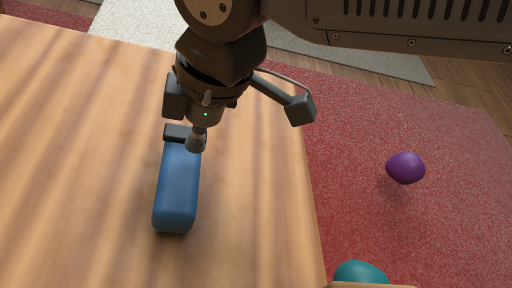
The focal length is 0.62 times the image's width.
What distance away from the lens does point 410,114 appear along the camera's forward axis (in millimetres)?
2101

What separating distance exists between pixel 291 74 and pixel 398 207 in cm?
97.0

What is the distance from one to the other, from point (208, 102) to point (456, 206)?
1.827m

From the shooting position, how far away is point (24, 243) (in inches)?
13.23

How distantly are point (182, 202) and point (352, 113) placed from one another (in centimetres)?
170.7

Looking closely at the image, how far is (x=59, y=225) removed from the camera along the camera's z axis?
0.357 meters

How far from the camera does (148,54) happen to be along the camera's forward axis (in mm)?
571

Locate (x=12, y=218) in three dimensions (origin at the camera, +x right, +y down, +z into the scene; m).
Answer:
(-0.262, 0.080, 0.347)

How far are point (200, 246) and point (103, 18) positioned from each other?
0.897 meters

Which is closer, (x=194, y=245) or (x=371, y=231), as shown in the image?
(x=194, y=245)

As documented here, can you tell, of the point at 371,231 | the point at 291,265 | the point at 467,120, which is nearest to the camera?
the point at 291,265

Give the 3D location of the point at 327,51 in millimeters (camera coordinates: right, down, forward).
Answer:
(507, -656, 2286)

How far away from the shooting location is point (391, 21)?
167 mm

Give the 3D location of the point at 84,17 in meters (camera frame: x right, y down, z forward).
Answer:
(-0.927, -0.684, 1.742)

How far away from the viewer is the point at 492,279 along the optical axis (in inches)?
57.66

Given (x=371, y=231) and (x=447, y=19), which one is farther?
(x=371, y=231)

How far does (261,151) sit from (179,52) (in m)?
0.268

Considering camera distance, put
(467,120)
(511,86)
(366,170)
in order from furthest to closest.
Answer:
1. (511,86)
2. (467,120)
3. (366,170)

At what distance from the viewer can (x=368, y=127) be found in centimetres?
188.5

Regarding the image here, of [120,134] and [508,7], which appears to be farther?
[120,134]

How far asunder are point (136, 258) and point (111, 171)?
120mm

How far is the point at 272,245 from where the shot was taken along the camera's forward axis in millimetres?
417

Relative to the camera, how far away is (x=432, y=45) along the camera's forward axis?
6.46 inches
